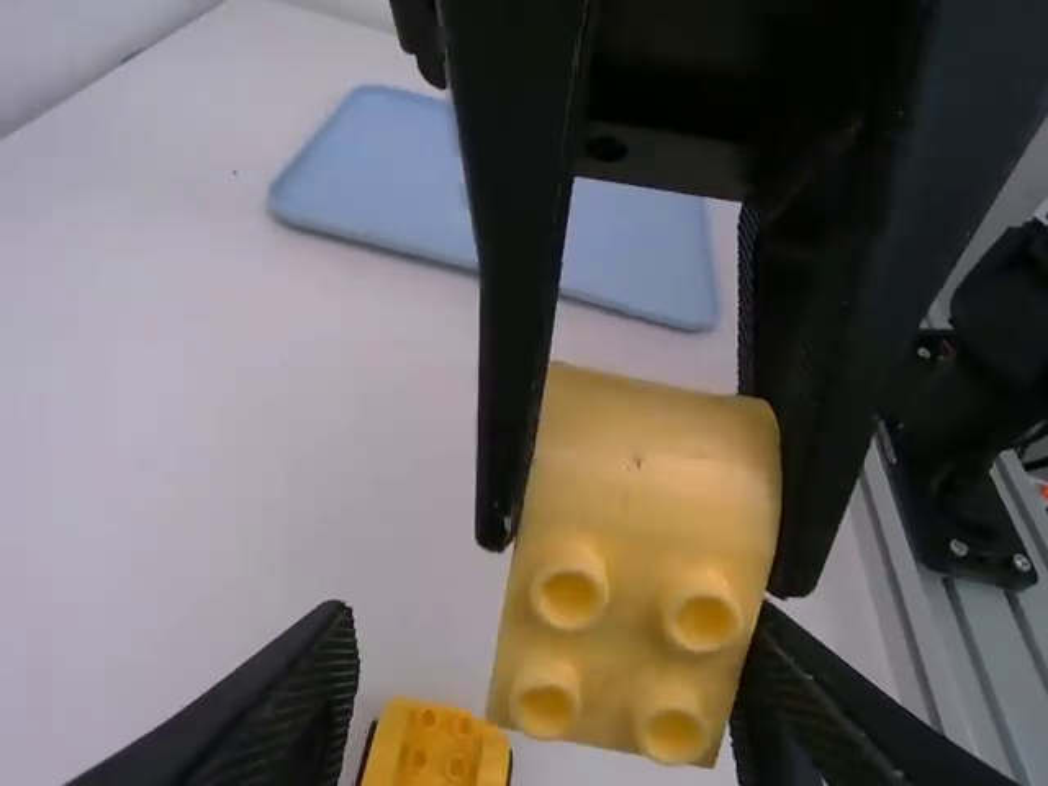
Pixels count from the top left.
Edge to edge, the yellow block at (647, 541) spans 0.031 metres.
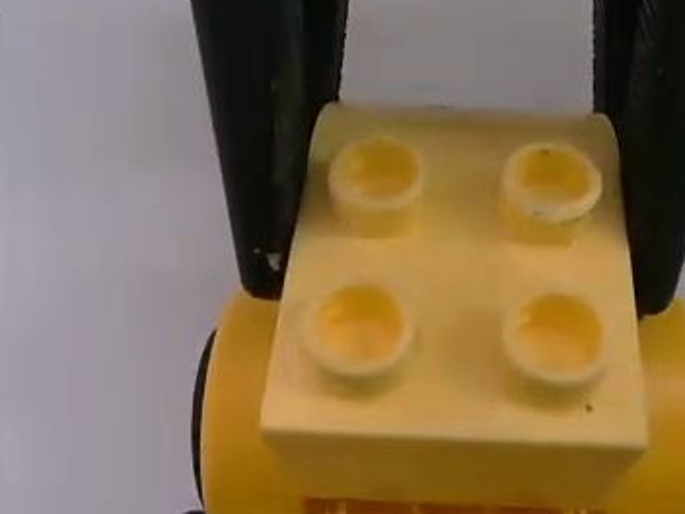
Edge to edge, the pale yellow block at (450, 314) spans 0.033 metres.
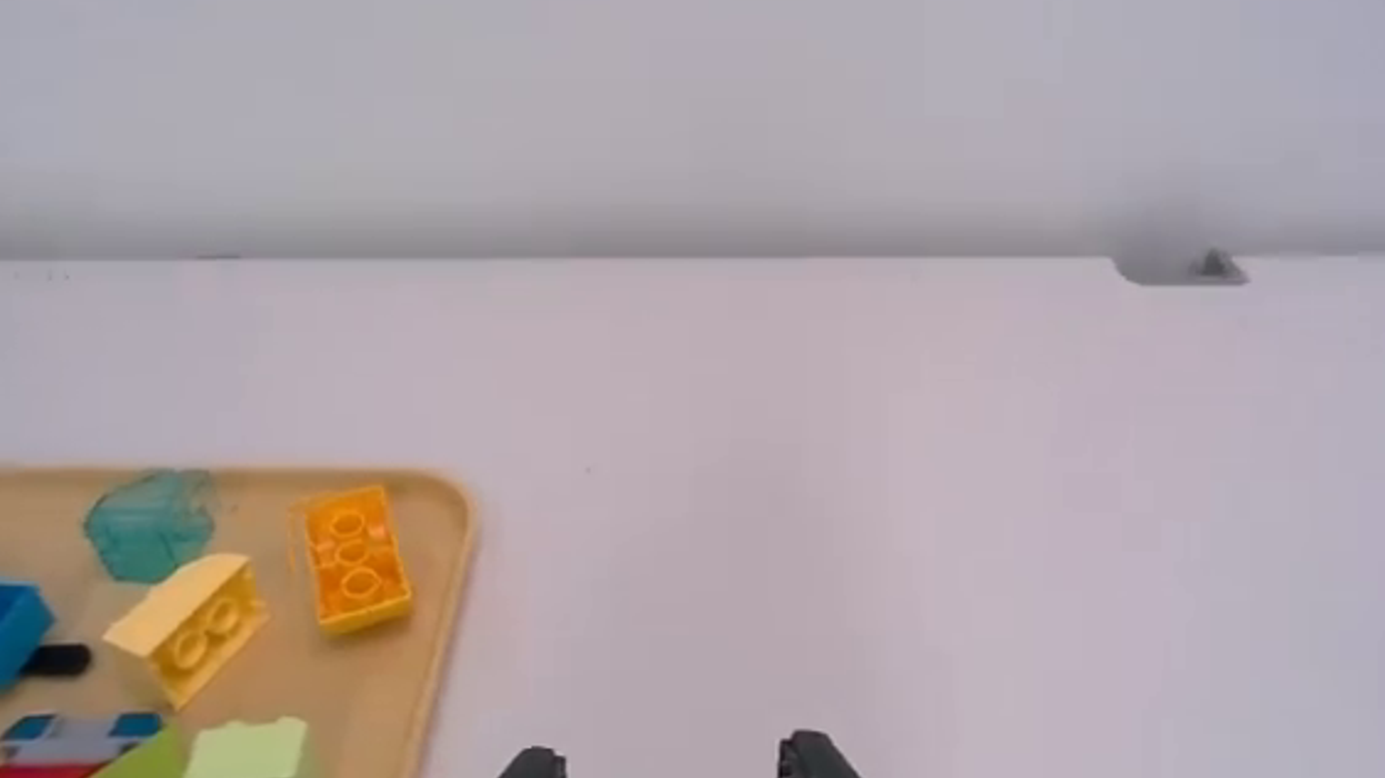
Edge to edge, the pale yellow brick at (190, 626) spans 0.036 metres.
